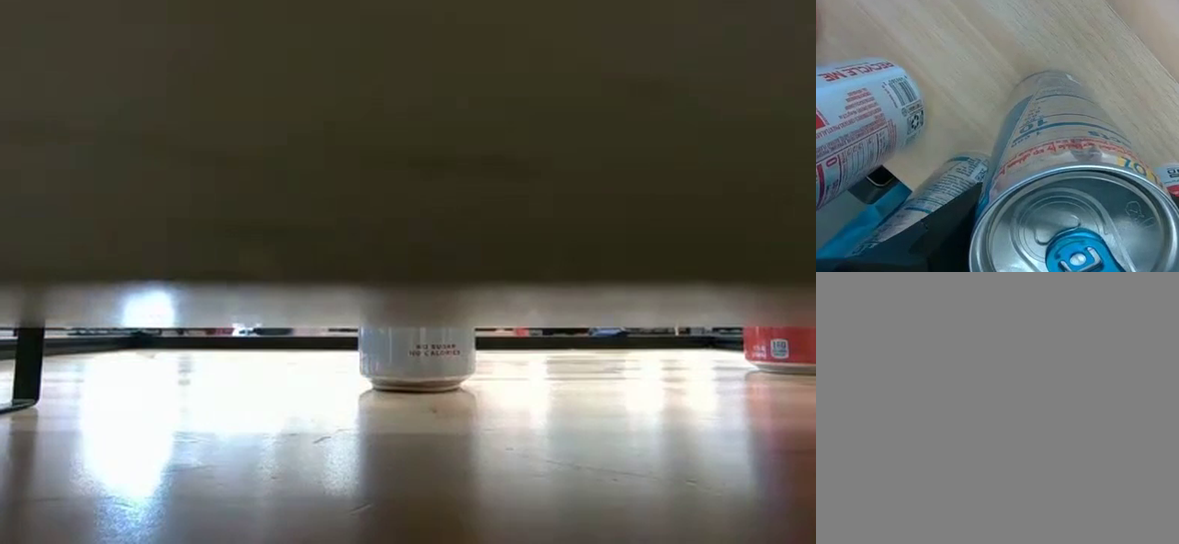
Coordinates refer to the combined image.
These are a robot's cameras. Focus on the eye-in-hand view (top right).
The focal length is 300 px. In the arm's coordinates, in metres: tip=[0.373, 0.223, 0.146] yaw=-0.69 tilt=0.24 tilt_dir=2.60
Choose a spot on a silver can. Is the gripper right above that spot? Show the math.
Silver can: pixel (1075, 231)
Where the gripper would land: (1067, 200)
Gap right in the image: about 0.006 m
Gap up in the image: about 0.014 m (measured in the arm's xy plane; from this camera angle, the point appears below the landing spot)
Image right, in the arm's axes = (cos(yaw), sin(yaw)) = (cos(-0.69), sin(-0.69)) = (0.771, -0.637)
Image up, in the arm's axes = (-sin(yaw), cos(yaw)) = (0.637, 0.771)
Move = gap right * image right + gap up * image up = 0.006 * (0.771, -0.637) + 0.014 * (0.637, 0.771) = (0.014, 0.007) m
Target = tip + move = (0.373, 0.223) + (0.014, 0.007) = (0.387, 0.230) m
Length of the move = sqrt(0.014^2 + 0.007^2) = 0.016 m
Lined up (within 0.02 m)? 0.016 < 0.02, so yes
